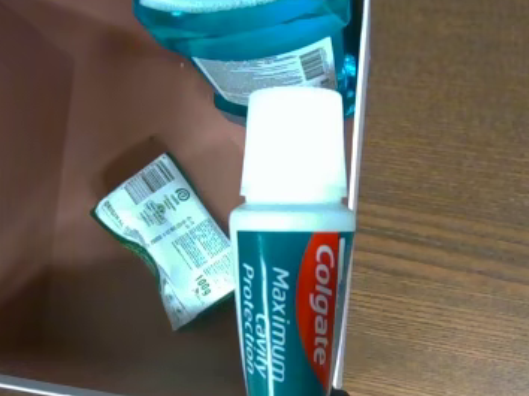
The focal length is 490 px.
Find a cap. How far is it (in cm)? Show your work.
Pixel: (293, 166)
Endpoints: (293, 87), (293, 200)
Size in the image = 200 - 87 = 113 px
Real size ~ 1.8 cm
Depth = focal length * real size / size in the image = 490 * 1.8 / 113 = 7.8 cm
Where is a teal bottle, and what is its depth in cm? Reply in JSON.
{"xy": [256, 27], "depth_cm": 16.9}
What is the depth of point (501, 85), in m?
0.27
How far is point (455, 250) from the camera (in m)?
0.26
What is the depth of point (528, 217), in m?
0.26
